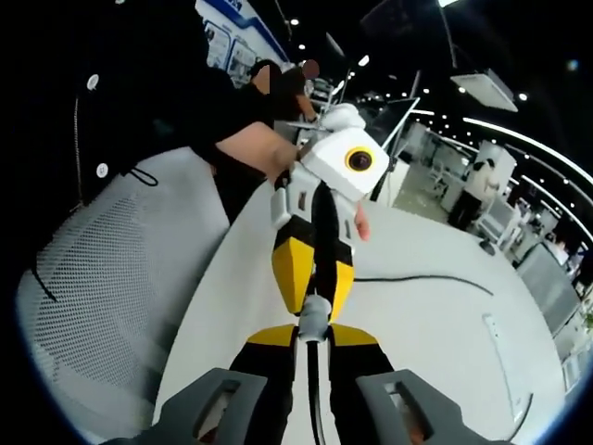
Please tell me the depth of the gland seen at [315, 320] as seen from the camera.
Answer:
10.8 cm
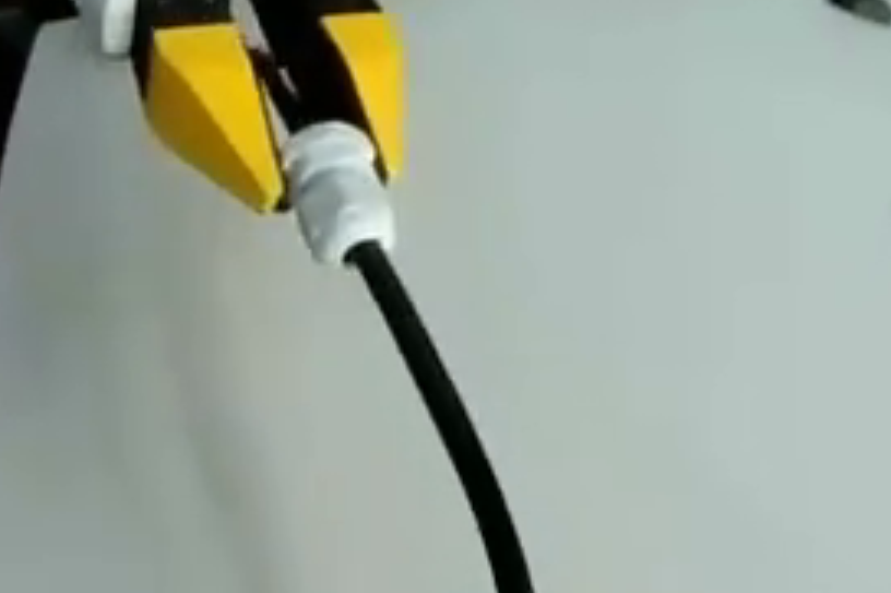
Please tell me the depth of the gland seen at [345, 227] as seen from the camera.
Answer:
13.6 cm
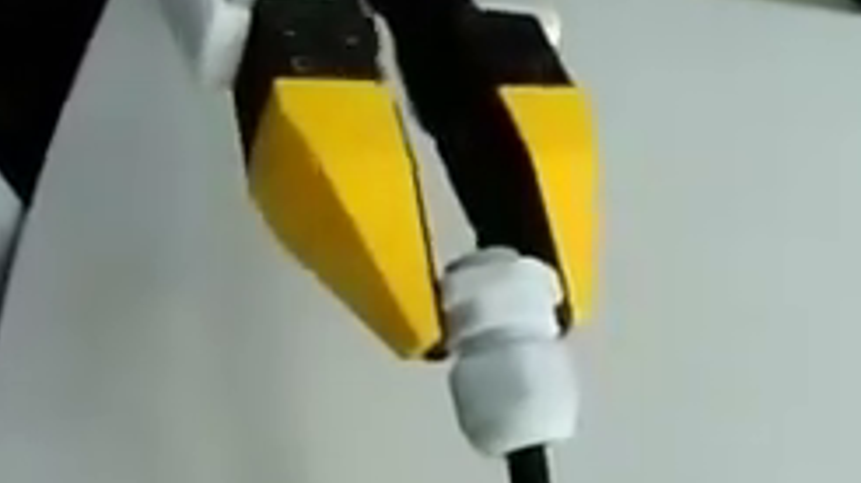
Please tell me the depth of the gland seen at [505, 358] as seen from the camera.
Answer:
10.9 cm
